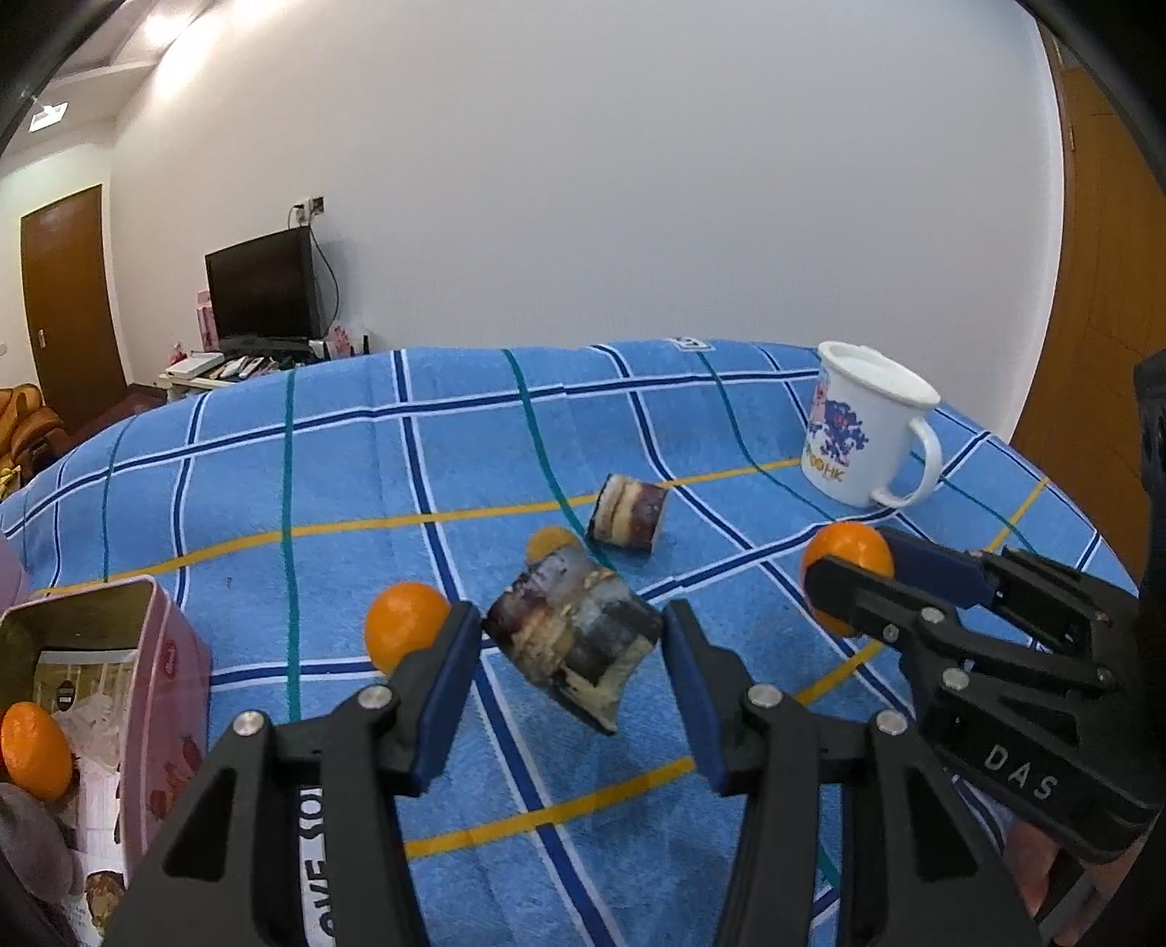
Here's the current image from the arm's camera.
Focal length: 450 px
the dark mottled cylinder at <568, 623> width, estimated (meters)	0.037
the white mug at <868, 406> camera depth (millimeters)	230
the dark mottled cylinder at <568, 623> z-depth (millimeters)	104
